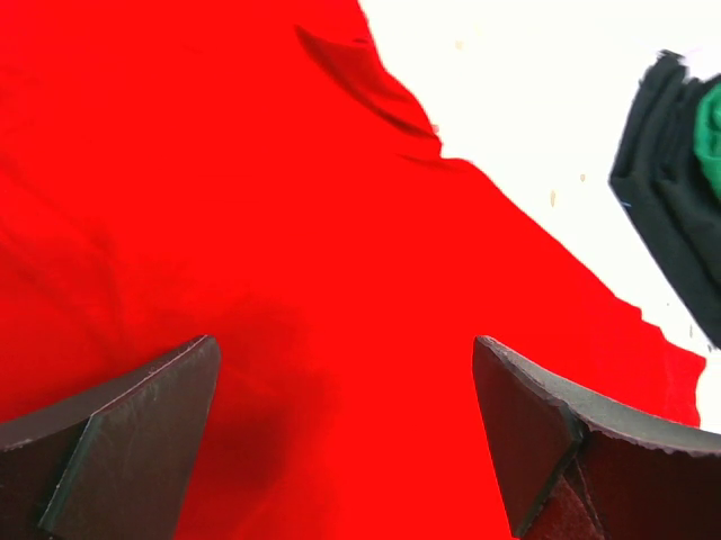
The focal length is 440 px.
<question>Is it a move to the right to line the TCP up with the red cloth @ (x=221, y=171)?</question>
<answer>No.</answer>
